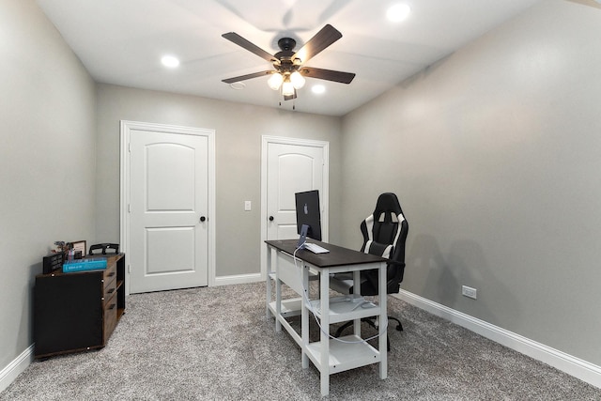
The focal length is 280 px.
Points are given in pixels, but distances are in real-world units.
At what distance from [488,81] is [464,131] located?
434mm

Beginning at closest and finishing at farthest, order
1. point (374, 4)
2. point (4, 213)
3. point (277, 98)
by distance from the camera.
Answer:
point (4, 213) < point (374, 4) < point (277, 98)

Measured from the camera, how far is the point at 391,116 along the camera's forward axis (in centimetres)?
354

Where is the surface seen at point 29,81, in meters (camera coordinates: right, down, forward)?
(-1.87, -0.82, 1.97)

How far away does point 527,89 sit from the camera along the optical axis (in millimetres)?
2146

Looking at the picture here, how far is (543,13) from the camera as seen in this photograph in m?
2.04

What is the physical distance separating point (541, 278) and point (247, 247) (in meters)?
3.19

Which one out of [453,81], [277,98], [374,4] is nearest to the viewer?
[374,4]

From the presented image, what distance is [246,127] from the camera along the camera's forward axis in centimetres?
405

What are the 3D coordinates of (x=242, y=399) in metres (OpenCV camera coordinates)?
(-0.33, 1.13, 1.62)

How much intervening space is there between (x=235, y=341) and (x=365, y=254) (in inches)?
50.2

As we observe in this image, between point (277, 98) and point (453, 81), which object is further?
point (277, 98)

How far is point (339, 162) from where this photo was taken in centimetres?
462

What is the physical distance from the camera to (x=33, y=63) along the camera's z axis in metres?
2.01

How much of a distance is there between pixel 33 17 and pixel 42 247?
5.42 ft

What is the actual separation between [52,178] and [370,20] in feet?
9.25

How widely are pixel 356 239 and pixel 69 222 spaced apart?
339 cm

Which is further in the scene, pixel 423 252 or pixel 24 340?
pixel 423 252

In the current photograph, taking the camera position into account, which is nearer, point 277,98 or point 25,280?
point 25,280

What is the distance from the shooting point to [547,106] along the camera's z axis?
2.03 metres

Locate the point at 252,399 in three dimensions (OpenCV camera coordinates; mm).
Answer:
(-275, 1132, 1620)

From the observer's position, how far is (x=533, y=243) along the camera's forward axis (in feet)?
6.91

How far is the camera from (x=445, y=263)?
2811mm
